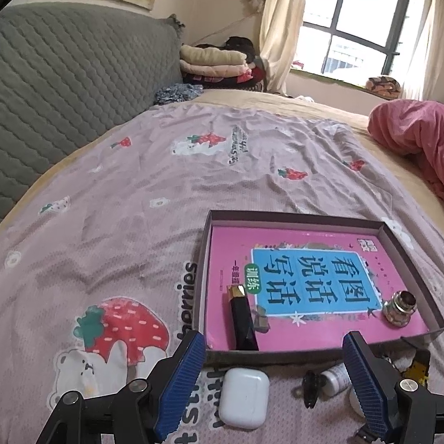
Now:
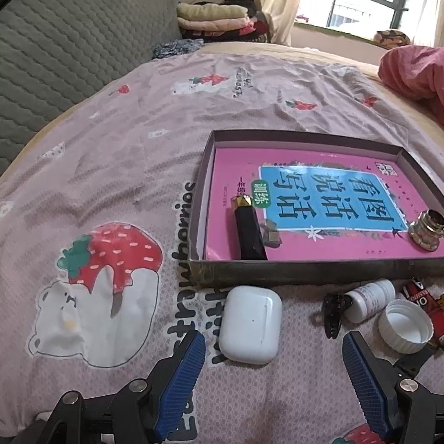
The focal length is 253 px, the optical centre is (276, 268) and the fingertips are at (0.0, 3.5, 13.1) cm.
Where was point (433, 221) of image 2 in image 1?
[404, 302]
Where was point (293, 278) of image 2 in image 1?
[278, 361]
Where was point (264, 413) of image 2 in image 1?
out of view
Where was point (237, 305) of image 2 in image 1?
[233, 384]
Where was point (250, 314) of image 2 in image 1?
[244, 391]
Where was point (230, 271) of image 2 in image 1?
[227, 356]
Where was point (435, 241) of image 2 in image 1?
[406, 318]
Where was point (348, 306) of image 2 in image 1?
[323, 384]
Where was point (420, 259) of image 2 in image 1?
[387, 341]
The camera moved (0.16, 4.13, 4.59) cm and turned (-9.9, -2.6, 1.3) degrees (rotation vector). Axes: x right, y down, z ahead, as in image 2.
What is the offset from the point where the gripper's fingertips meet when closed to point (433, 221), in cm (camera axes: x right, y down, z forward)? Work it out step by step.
Same point in image 1: (404, 302)
Lens distortion: too large to triangulate
Depth by eye ≈ 23.3 cm
Right of the camera ≈ 17.1 cm
Down from the camera ≈ -5.1 cm
From the fingertips = (right, down, depth) - fingertips = (17.1, -5.1, 23.3) - (0.0, 3.5, 13.1) = (17.1, -8.6, 10.2) cm
Between the fingers? no
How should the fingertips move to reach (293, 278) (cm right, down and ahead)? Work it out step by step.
Same point in image 1: (278, 361)
Lens distortion: too large to triangulate
Depth by eye ≈ 20.6 cm
Right of the camera = (x - centre x) * depth / focal length = (293 - 276) * 20.6 / 253 = 1.4 cm
Down from the camera = (y - centre y) * depth / focal length = (278 - 268) * 20.6 / 253 = 0.8 cm
From the fingertips = (right, down, depth) - fingertips = (1.4, 0.8, 20.6) - (0.0, 3.5, 13.1) = (1.4, -2.7, 7.5) cm
Between the fingers? no
